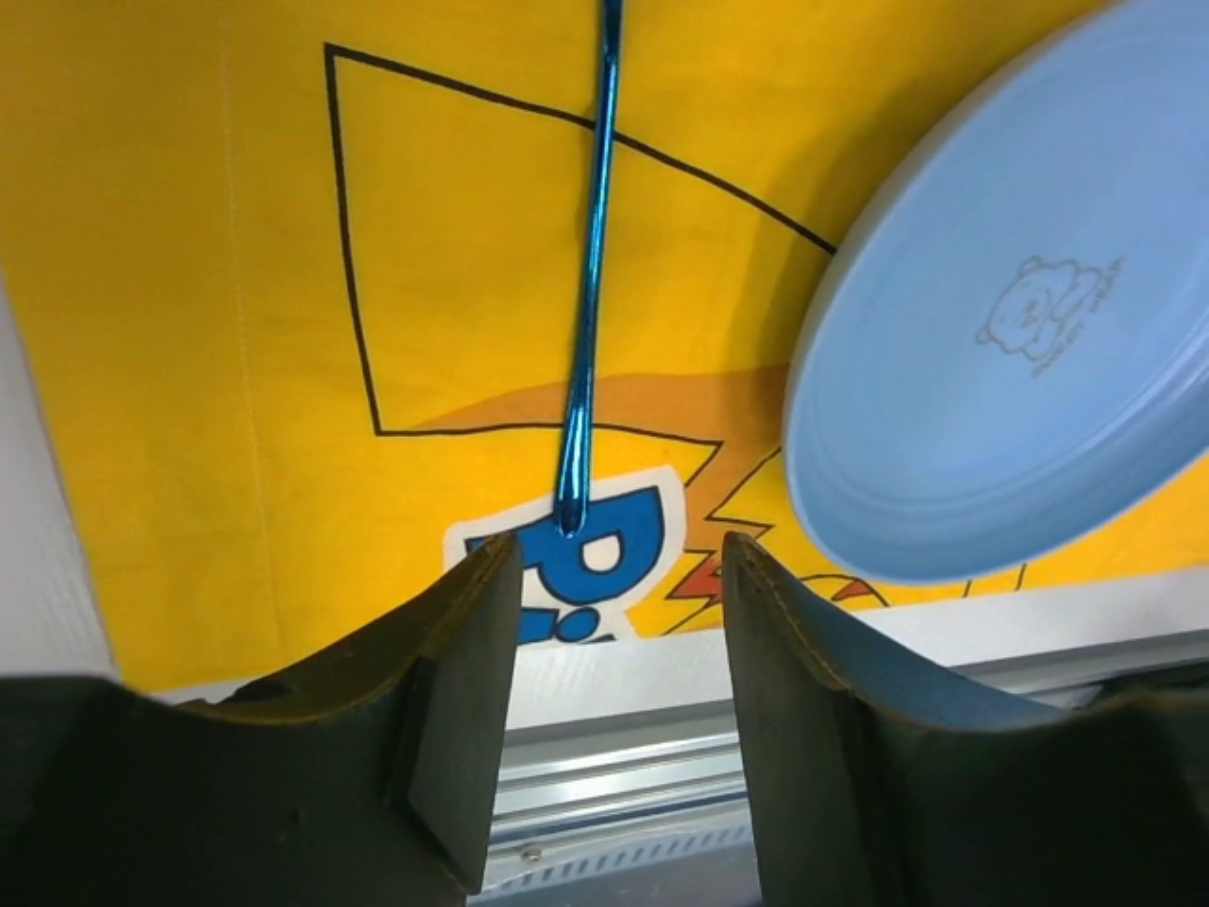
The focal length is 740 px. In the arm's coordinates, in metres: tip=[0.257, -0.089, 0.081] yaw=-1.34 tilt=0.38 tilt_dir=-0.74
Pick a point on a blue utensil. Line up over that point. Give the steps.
Blue utensil: pixel (577, 424)
Going straight down, the gripper lands at: (545, 384)
Error right in the image ~ 0.008 m
Error up in the image ~ -0.015 m
Image right, in the arm's axes = (cos(yaw), sin(yaw)) = (cos(-1.34), sin(-1.34)) = (0.229, -0.973)
Image up, in the arm's axes = (-sin(yaw), cos(yaw)) = (0.973, 0.229)
Move = error right * image right + error up * image up = 0.008 * (0.229, -0.973) + (-0.015) * (0.973, 0.229) = (-0.013, -0.011) m
Target = tip + move = (0.257, -0.089) + (-0.013, -0.011) = (0.244, -0.100) m
Distance to move = sqrt((-0.013)**2 + (-0.011)**2) = 0.017 m
Lined up before the move (within 0.02 m)? 0.017 < 0.02, so yes
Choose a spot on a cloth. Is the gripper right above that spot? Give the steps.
Cloth: pixel (291, 225)
Going straight down, the gripper lands at: (545, 384)
Error right in the image ~ -0.052 m
Error up in the image ~ 0.051 m
Image right, in the arm's axes = (cos(yaw), sin(yaw)) = (cos(-1.34), sin(-1.34)) = (0.229, -0.973)
Image up, in the arm's axes = (-sin(yaw), cos(yaw)) = (0.973, 0.229)
Move = error right * image right + error up * image up = -0.052 * (0.229, -0.973) + 0.051 * (0.973, 0.229) = (0.038, 0.062) m
Target = tip + move = (0.257, -0.089) + (0.038, 0.062) = (0.295, -0.027) m
Distance to move = sqrt(0.038**2 + 0.062**2) = 0.073 m
Lined up (within 0.02 m)? 0.073 >= 0.02, so no
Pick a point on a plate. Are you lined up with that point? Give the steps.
Plate: pixel (1002, 359)
Going straight down, the gripper lands at: (545, 384)
Error right in the image ~ 0.152 m
Error up in the image ~ -0.018 m (measured parallel to the ground, though from here the point appears above the landing spot)
Image right, in the arm's axes = (cos(yaw), sin(yaw)) = (cos(-1.34), sin(-1.34)) = (0.229, -0.973)
Image up, in the arm's axes = (-sin(yaw), cos(yaw)) = (0.973, 0.229)
Move = error right * image right + error up * image up = 0.152 * (0.229, -0.973) + (-0.018) * (0.973, 0.229) = (0.017, -0.152) m
Target = tip + move = (0.257, -0.089) + (0.017, -0.152) = (0.274, -0.241) m
Distance to move = sqrt(0.017**2 + (-0.152)**2) = 0.153 m
Lined up (within 0.02 m)? 0.153 >= 0.02, so no
